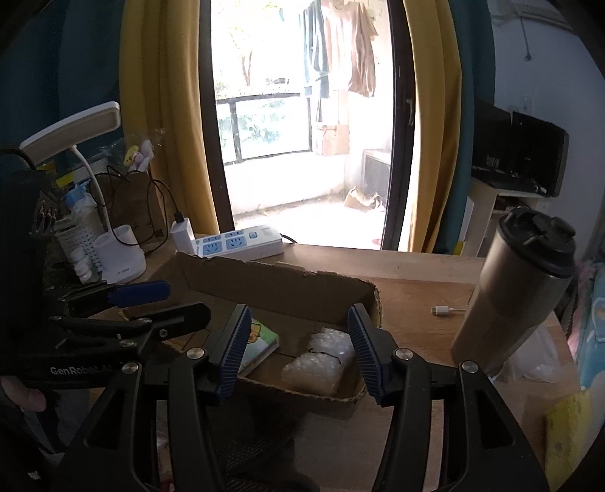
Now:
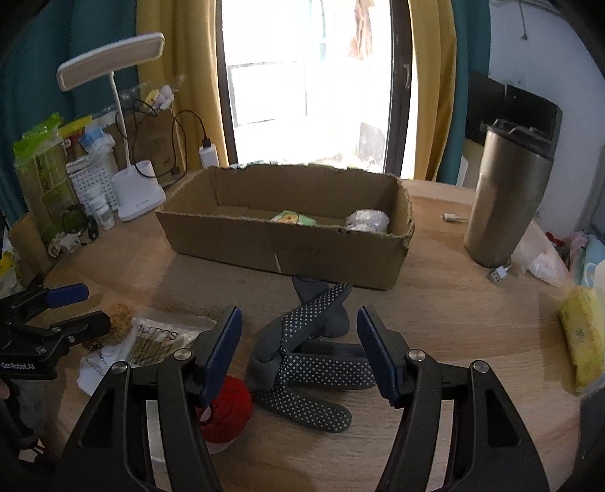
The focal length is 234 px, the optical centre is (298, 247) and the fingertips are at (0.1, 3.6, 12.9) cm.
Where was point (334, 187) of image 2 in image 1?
[303, 291]
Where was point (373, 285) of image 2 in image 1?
[330, 416]
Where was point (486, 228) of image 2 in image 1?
[476, 345]
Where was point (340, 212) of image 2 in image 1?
[310, 314]
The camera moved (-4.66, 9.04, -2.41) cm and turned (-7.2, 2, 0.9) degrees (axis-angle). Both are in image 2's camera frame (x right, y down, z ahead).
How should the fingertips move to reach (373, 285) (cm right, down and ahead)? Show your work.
Same point in image 1: (330, 416)
Lens distortion: too large to triangulate
Depth ≈ 20.6 cm
Right of the camera ≈ 6.8 cm
Down from the camera ≈ 3.5 cm
From the fingertips = (right, down, depth) - fingertips = (6.8, 3.5, 20.6) - (0.1, 3.6, 12.9) = (6.7, -0.1, 7.7) cm
Would the fingertips close on that exact spot? no
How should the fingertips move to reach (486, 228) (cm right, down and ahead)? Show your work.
Same point in image 1: (476, 345)
Lens distortion: too large to triangulate
Depth ≈ 19.8 cm
Right of the camera ≈ 21.0 cm
Down from the camera ≈ -2.2 cm
From the fingertips = (right, down, depth) - fingertips = (21.0, -2.2, 19.8) - (0.1, 3.6, 12.9) = (20.9, -5.8, 6.9) cm
Would the fingertips close on that exact spot? no
